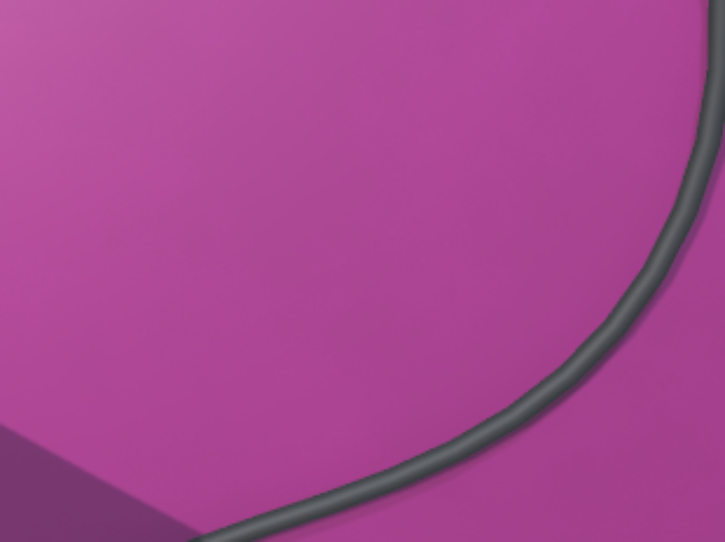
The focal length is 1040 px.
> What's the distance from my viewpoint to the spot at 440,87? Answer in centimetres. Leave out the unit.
22.6
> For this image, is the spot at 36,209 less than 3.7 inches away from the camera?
No.
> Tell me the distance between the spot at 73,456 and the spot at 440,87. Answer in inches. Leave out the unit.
4.8
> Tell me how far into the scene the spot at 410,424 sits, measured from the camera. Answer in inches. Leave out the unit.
9.8
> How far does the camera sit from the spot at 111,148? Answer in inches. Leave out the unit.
8.8
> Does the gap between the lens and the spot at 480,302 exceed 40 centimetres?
No.
